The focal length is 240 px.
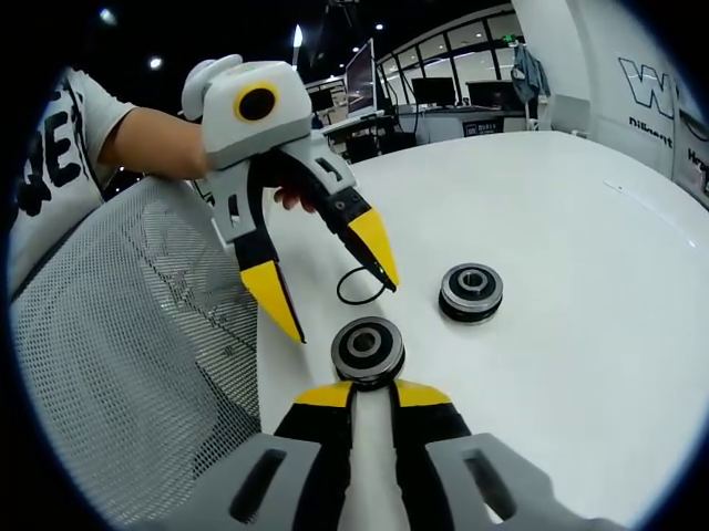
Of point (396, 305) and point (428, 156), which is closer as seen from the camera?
point (396, 305)

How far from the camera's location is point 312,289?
0.684ft

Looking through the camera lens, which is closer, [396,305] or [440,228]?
[396,305]

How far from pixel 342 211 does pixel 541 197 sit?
0.28 m

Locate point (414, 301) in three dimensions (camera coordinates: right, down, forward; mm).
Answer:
(37, 22, 168)

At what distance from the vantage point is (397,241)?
9.21 inches

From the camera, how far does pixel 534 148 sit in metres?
0.42

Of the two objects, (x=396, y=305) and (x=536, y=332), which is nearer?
(x=536, y=332)

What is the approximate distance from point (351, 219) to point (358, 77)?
2.421 feet

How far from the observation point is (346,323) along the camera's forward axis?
16.8 cm

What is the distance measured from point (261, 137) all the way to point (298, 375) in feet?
0.53

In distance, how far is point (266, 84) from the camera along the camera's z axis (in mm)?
95

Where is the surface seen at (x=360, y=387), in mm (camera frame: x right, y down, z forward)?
(-2, 65, 121)

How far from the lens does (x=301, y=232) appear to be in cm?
31.1

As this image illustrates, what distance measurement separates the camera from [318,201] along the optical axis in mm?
146

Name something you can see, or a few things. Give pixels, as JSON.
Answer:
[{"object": "loose black rubber ring", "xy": [360, 284]}]

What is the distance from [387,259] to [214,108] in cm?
14.1

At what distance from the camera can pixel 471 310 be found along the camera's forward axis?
0.13 meters
